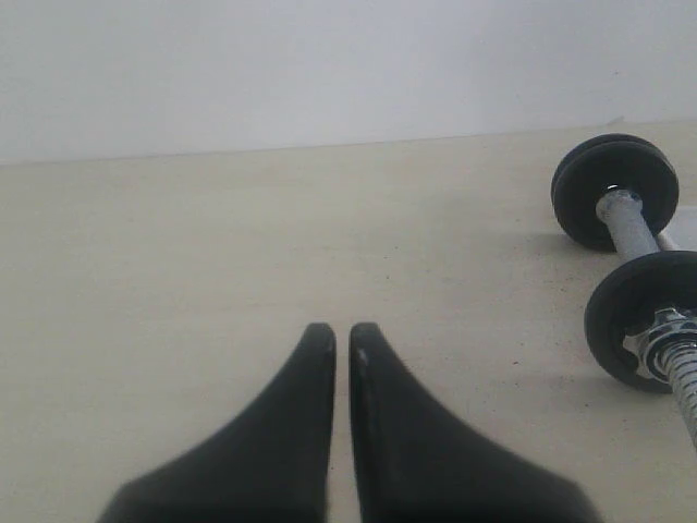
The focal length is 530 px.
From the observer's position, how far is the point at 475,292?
382mm

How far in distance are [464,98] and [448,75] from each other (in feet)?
0.111

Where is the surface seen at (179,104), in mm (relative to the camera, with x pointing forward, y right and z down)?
(601, -187, -149)

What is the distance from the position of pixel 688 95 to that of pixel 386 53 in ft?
1.145

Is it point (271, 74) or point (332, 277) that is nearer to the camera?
point (332, 277)

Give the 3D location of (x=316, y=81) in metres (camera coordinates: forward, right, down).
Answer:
(0.594, -0.033, -0.173)

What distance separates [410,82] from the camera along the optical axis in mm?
600

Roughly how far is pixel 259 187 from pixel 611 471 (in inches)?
15.49

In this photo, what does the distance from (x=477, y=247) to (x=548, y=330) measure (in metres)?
0.102

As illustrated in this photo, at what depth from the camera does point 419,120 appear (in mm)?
624

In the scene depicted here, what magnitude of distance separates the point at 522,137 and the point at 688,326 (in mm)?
396

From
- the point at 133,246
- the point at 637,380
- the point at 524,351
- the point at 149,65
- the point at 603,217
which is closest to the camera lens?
the point at 637,380

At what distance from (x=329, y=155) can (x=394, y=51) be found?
13.2 cm

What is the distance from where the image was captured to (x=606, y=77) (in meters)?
0.602

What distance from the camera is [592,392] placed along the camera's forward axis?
301 mm

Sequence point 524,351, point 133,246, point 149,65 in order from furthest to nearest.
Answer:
point 149,65 > point 133,246 > point 524,351

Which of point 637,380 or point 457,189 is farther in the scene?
point 457,189

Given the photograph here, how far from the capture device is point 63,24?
0.552 metres

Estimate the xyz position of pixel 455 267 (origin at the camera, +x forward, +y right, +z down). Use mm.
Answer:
(409, 84, 23)

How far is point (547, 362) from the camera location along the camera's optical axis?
32.2 cm

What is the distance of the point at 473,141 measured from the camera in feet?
2.032

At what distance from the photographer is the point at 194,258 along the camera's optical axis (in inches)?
17.26

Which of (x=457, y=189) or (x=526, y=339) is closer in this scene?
(x=526, y=339)
